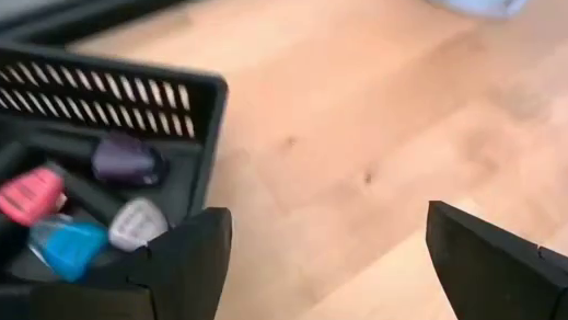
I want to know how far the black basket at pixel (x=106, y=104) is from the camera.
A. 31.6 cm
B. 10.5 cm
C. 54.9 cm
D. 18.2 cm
D. 18.2 cm
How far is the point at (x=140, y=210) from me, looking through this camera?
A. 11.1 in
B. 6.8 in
B. 6.8 in
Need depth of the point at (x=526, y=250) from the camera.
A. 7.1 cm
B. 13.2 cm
A. 7.1 cm
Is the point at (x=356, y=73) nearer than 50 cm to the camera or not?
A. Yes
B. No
A. Yes
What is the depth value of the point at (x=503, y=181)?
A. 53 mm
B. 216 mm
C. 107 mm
B. 216 mm
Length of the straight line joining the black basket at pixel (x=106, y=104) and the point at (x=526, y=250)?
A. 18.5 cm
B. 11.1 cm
A. 18.5 cm
